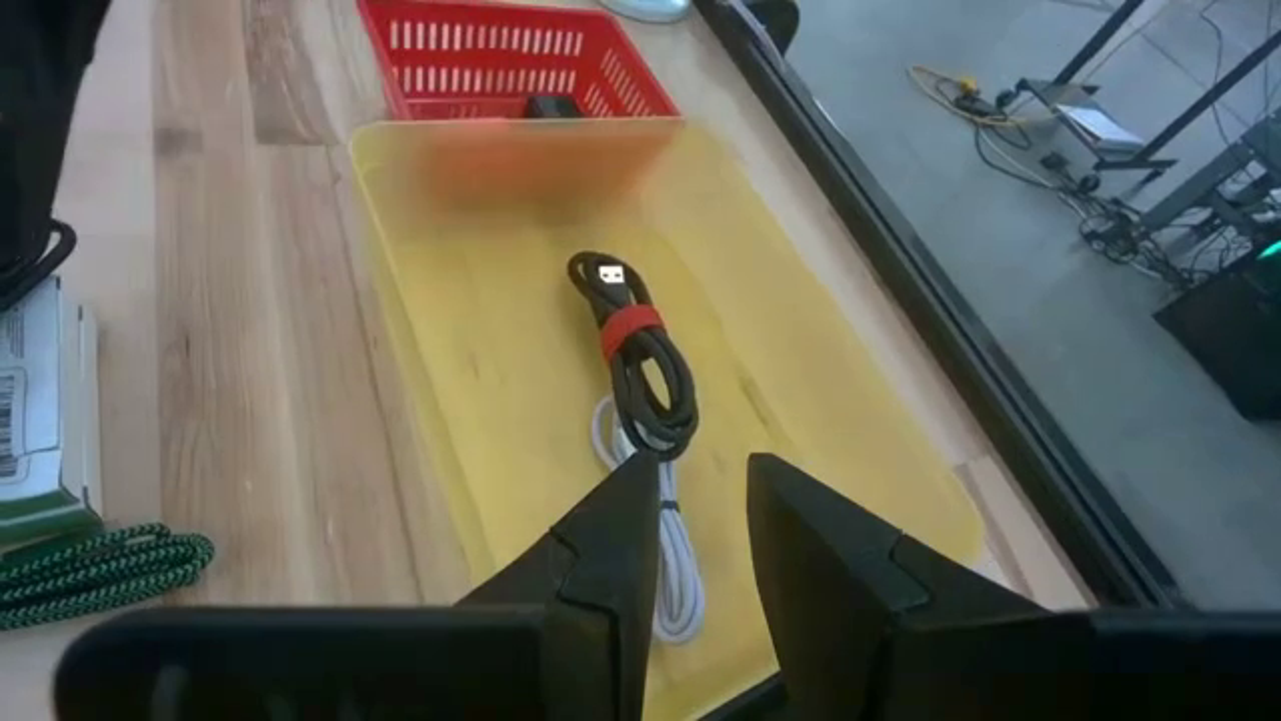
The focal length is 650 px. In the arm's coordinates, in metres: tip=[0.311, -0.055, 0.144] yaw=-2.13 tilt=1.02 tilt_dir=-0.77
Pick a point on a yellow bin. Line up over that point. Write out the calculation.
Yellow bin: pixel (495, 197)
Spot straight below the gripper: (524, 667)
Error right in the picture ~ -0.043 m
Error up in the picture ~ 0.217 m
Picture right, in the arm's axes = (cos(yaw), sin(yaw)) = (cos(-2.13), sin(-2.13)) = (-0.531, -0.848)
Picture up, in the arm's axes = (-sin(yaw), cos(yaw)) = (0.848, -0.531)
Move = error right * picture right + error up * picture up = -0.043 * (-0.531, -0.848) + 0.217 * (0.848, -0.531) = (0.207, -0.079) m
Goal = tip + move = (0.311, -0.055) + (0.207, -0.079) = (0.518, -0.134) m
Distance to move = sqrt(0.207**2 + (-0.079)**2) = 0.222 m
Lined up before moving (within 0.02 m)? 0.222 >= 0.02, so no
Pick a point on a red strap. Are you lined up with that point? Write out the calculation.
Red strap: pixel (633, 319)
Spot straight below the gripper: (524, 667)
Error right in the picture ~ 0.026 m
Error up in the picture ~ 0.139 m
Picture right, in the arm's axes = (cos(yaw), sin(yaw)) = (cos(-2.13), sin(-2.13)) = (-0.531, -0.848)
Picture up, in the arm's axes = (-sin(yaw), cos(yaw)) = (0.848, -0.531)
Move = error right * picture right + error up * picture up = 0.026 * (-0.531, -0.848) + 0.139 * (0.848, -0.531) = (0.104, -0.096) m
Goal = tip + move = (0.311, -0.055) + (0.104, -0.096) = (0.415, -0.151) m
Distance to move = sqrt(0.104**2 + (-0.096)**2) = 0.142 m
Lined up (within 0.02 m)? 0.142 >= 0.02, so no
